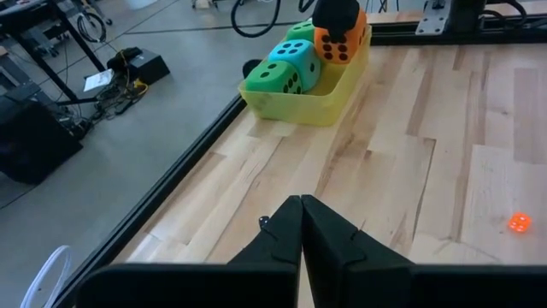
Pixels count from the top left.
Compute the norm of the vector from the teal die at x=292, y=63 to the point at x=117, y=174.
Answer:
roughly 77.6 in
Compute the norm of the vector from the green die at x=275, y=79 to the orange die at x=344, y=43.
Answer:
roughly 5.3 in
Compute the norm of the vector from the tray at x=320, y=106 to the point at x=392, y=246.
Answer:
roughly 9.3 in
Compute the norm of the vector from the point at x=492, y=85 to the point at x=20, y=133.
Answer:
roughly 106.2 in
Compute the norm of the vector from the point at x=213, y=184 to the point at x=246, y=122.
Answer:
roughly 6.0 in
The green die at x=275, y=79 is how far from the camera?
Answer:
roughly 18.5 in
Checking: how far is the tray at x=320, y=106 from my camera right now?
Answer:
roughly 17.6 in
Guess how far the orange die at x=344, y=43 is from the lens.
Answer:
roughly 18.6 in
